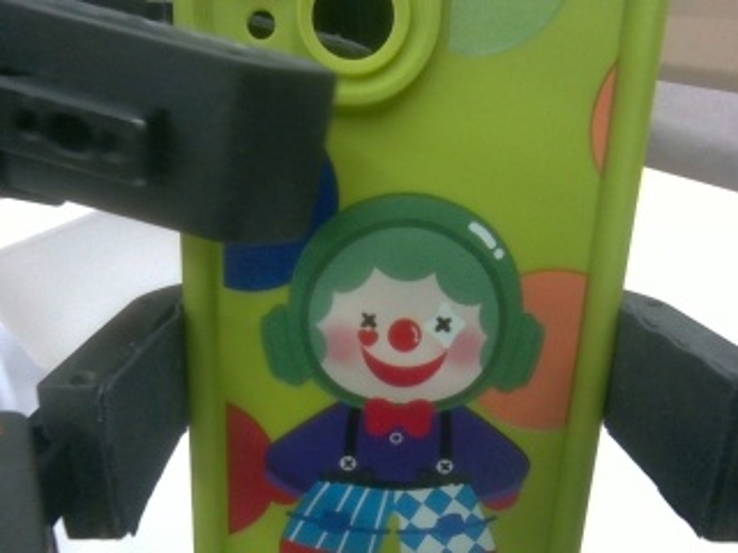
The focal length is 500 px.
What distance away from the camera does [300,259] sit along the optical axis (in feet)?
0.245

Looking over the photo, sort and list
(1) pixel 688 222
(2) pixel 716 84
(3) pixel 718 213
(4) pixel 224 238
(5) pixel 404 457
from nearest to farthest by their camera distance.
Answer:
(4) pixel 224 238
(5) pixel 404 457
(1) pixel 688 222
(3) pixel 718 213
(2) pixel 716 84

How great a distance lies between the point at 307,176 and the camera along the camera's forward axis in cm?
6.5

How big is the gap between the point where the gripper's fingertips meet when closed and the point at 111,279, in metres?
0.212

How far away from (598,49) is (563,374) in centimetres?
4.8

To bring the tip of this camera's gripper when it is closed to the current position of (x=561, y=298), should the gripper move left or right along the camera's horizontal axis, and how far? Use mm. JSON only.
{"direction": "right", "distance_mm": 25}

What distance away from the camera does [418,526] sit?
8.3 cm

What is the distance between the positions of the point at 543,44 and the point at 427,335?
1.74 inches

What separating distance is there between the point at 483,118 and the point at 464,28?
0.012 metres

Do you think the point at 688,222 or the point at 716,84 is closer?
the point at 688,222

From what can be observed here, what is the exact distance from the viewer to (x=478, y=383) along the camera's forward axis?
3.15 inches

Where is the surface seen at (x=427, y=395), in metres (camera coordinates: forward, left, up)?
(0.080, -0.009, -0.019)

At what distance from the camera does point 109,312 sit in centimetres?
27.6

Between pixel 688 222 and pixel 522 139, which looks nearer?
pixel 522 139

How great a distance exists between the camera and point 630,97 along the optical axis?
2.80 inches

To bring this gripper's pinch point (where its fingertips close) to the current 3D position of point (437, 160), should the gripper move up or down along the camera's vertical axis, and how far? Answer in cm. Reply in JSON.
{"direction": "up", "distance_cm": 2.3}

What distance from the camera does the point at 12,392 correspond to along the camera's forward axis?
27.8 centimetres

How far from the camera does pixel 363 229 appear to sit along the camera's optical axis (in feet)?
0.241

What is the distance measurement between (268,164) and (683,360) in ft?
0.200

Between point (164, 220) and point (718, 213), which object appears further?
point (718, 213)

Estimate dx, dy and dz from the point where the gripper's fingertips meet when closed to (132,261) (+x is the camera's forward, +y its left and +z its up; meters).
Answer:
(0.158, 0.134, 0.015)

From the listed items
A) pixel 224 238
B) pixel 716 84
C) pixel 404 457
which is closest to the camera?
pixel 224 238

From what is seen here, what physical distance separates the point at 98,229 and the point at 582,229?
245 mm

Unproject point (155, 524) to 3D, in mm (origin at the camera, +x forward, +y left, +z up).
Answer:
(215, 94, -109)

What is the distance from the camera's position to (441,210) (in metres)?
0.073

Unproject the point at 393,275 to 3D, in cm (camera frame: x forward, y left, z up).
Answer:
(7.5, -0.4, 0.0)

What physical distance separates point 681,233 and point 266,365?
35.8cm
